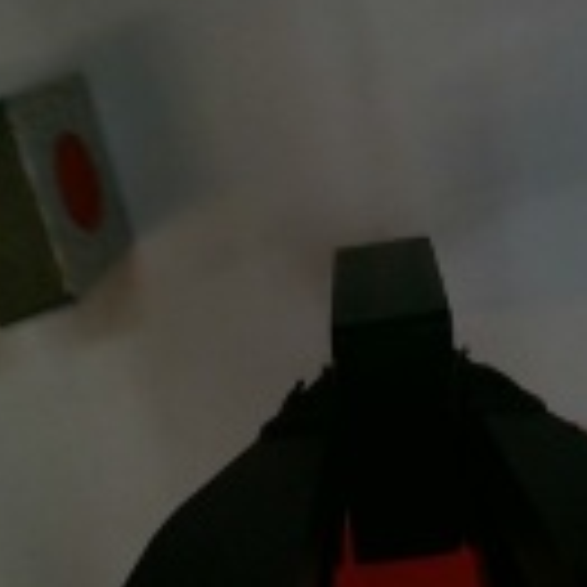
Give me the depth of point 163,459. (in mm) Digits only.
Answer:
211
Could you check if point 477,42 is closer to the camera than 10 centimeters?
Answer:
no
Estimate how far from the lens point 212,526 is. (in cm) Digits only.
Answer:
9
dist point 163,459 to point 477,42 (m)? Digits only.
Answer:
0.12
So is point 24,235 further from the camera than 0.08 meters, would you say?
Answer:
yes
